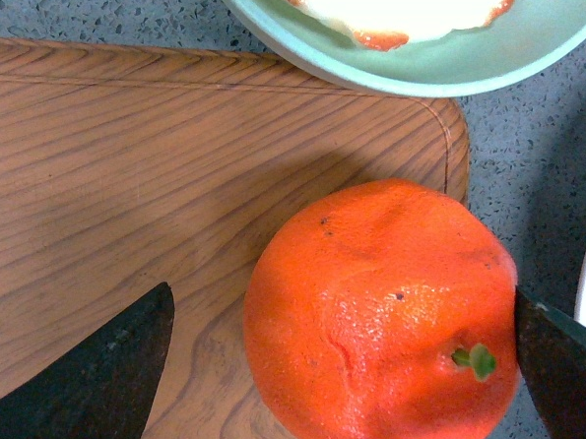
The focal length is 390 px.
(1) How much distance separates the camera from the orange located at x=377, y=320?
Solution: About 3.3 inches.
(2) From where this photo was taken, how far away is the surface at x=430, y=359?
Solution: About 3.3 inches.
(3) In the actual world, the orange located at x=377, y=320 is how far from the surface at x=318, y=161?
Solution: About 2.7 inches.
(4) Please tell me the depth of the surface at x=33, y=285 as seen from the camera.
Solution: About 4.8 inches.
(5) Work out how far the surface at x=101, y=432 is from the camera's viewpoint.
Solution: About 2.8 inches.
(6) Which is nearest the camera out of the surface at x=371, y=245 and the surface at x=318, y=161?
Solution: The surface at x=371, y=245.
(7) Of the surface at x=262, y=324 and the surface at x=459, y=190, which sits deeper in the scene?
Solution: The surface at x=459, y=190.
